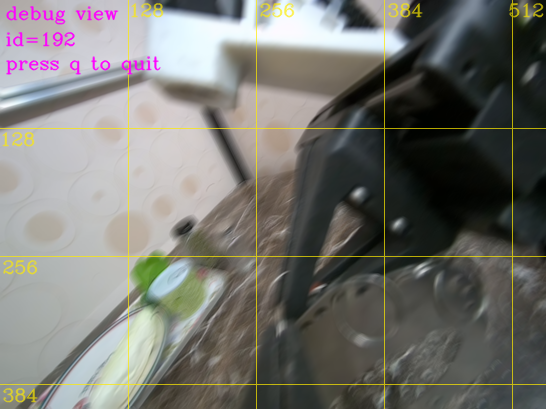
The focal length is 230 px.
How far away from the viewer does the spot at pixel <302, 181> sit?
around 10.6 cm
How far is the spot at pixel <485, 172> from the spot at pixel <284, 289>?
around 8.1 cm
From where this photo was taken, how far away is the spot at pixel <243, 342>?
around 30.5 cm
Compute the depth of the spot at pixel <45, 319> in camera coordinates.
around 47.4 cm
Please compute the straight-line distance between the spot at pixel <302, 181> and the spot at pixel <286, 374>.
around 7.0 cm
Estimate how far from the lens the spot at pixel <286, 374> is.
around 6.7 cm
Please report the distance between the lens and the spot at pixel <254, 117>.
around 77.3 cm
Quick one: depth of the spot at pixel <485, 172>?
around 6.3 cm
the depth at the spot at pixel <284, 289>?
around 10.3 cm
